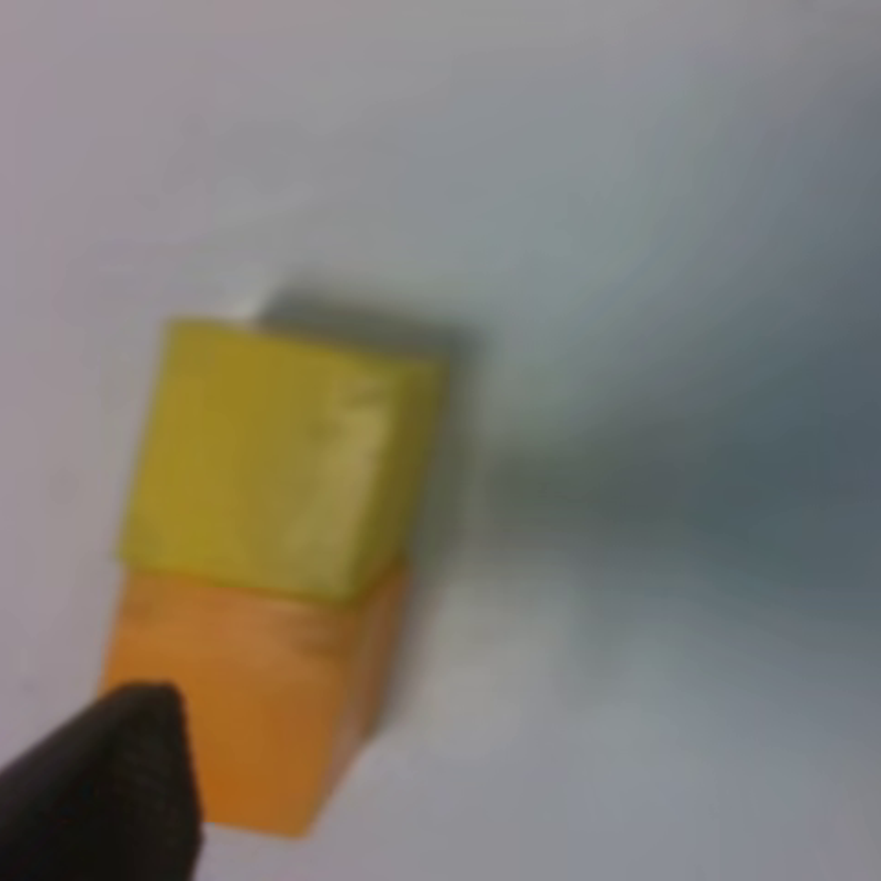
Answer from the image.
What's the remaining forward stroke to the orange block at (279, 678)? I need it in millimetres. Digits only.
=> 48
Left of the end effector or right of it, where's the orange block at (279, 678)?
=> left
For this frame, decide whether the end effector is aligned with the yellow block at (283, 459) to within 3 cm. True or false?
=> False.
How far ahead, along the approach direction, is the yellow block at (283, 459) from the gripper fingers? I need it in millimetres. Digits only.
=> 62
